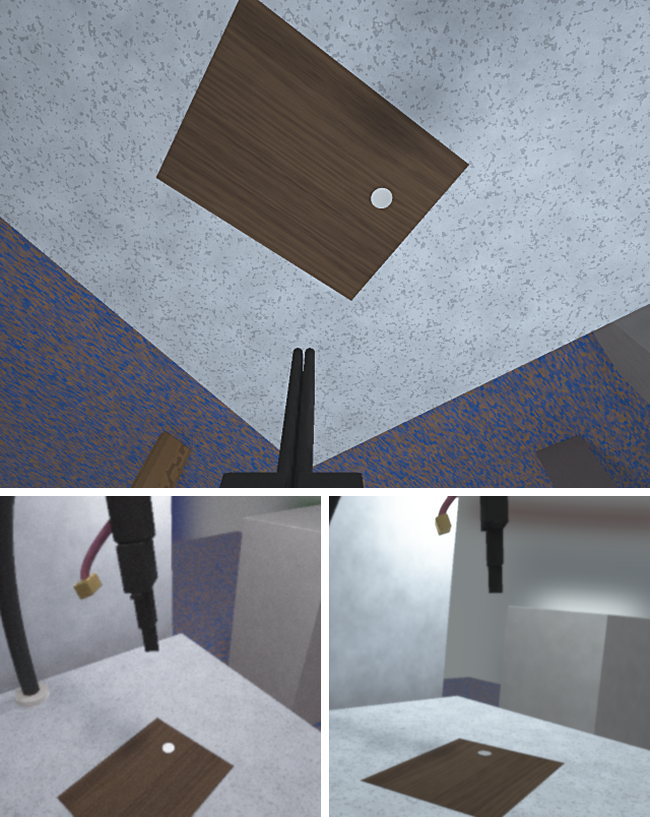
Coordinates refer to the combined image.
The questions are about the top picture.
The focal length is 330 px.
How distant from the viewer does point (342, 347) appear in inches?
19.31

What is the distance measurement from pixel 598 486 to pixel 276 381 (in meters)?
1.838

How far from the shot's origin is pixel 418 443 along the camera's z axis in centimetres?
177.3

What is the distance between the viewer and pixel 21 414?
1877 millimetres

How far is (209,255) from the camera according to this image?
443mm

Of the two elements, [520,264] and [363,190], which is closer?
[363,190]

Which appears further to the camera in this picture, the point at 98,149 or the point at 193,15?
the point at 98,149

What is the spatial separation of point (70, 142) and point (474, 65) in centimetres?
46.5

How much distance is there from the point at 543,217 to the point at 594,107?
0.122 meters

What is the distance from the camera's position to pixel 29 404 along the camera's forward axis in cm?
184.0

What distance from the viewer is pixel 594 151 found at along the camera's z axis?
0.363 m

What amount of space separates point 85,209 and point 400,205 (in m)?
0.403

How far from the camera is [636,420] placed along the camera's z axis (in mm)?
1615

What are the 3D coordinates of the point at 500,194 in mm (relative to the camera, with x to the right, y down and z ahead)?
(206, -58, 388)

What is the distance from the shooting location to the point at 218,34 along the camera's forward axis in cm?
34.1

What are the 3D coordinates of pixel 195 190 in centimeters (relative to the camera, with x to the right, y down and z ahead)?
(-16.0, -6.6, 40.7)

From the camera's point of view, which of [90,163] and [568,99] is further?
[90,163]
